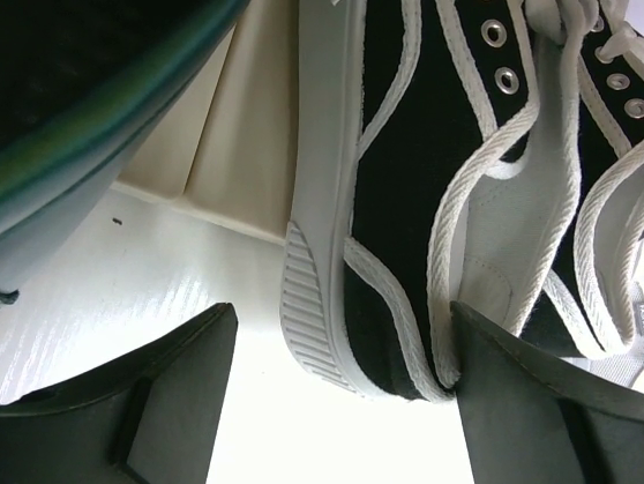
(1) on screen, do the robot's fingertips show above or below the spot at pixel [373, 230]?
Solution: Below.
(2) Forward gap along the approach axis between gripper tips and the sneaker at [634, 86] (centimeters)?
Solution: 9.2cm.
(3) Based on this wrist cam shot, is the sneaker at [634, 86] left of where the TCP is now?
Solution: No.
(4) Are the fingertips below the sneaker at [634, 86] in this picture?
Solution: Yes.
